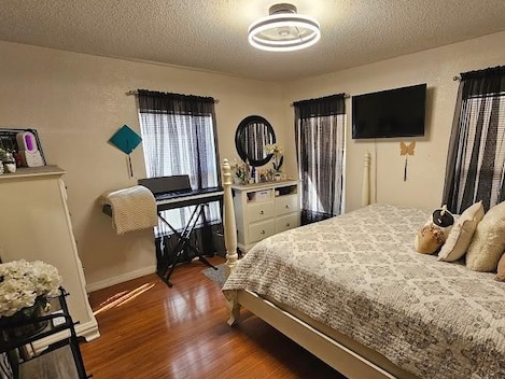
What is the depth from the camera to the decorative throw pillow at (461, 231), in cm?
183.9
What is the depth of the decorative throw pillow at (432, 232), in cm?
200.6
